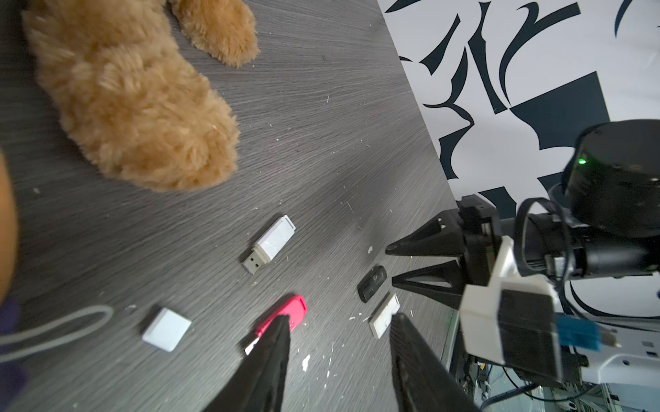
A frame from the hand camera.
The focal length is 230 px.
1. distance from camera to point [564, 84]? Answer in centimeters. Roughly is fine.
46
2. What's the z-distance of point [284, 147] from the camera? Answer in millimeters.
233
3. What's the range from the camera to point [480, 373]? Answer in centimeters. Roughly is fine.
40
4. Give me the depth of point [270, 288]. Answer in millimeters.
188
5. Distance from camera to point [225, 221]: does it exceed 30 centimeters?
no
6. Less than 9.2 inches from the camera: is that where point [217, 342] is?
yes
